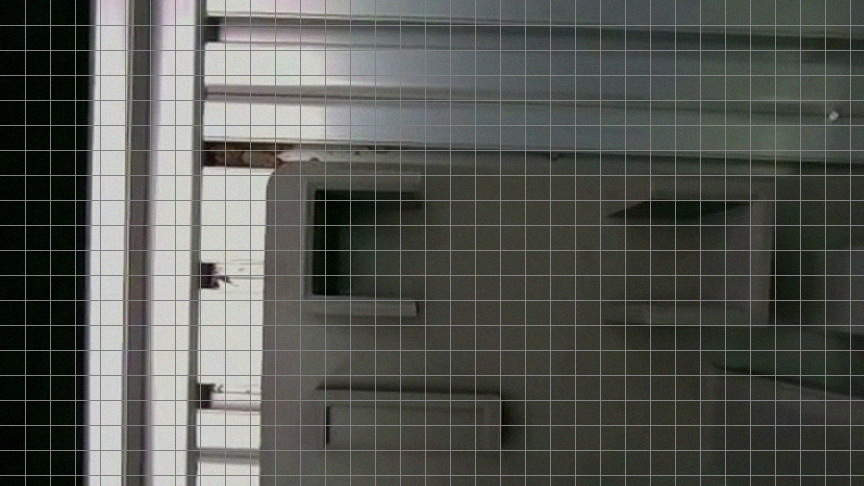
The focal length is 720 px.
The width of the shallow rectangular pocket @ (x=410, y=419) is 0.019m.
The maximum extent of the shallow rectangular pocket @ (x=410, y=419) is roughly 0.056m.
